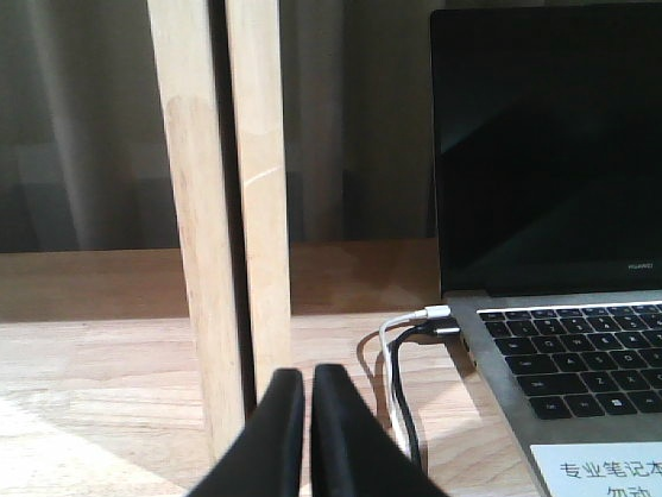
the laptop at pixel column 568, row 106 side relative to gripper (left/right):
right
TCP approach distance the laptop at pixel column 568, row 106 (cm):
35.2
